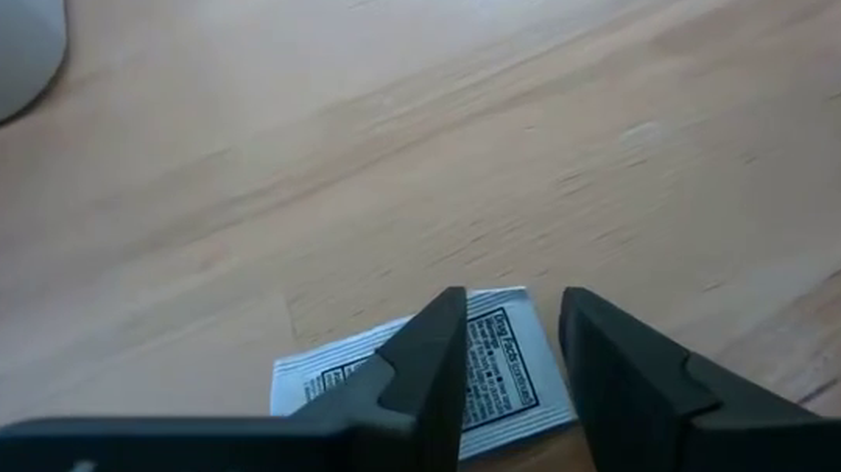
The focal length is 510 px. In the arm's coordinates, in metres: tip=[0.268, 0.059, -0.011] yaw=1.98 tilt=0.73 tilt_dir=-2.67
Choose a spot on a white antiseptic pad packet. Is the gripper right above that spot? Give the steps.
White antiseptic pad packet: at (519, 404)
Spot straight below the gripper: (521, 314)
Gap right in the picture: about -0.002 m
Gap up in the picture: about -0.019 m
Picture right, in the arm's axes = (cos(yaw), sin(yaw)) = (cos(1.98), sin(1.98)) = (-0.398, 0.917)
Picture up, in the arm's axes = (-sin(yaw), cos(yaw)) = (-0.917, -0.398)
Move = gap right * picture right + gap up * picture up = -0.002 * (-0.398, 0.917) + (-0.019) * (-0.917, -0.398) = (0.018, 0.006) m
New position = tip + move = (0.268, 0.059) + (0.018, 0.006) = (0.286, 0.065) m
Length of the move = sqrt(0.018^2 + 0.006^2) = 0.019 m
Lined up (within 0.02 m)? 0.019 < 0.02, so yes
